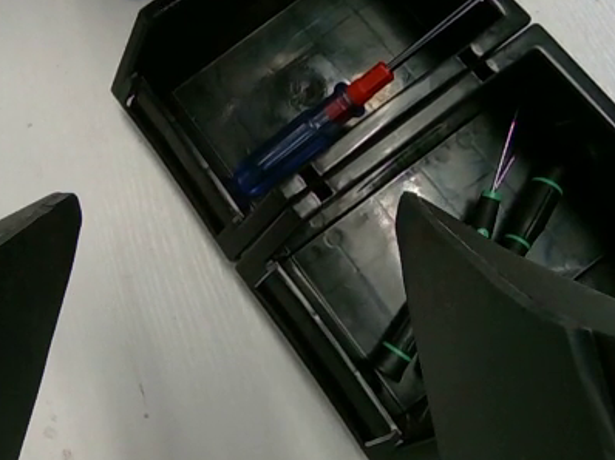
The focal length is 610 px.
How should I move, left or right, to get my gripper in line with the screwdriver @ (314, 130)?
Right
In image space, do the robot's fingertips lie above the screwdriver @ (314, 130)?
No
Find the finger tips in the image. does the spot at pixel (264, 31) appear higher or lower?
Higher
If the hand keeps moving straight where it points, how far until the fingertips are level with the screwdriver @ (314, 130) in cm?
12.1 cm
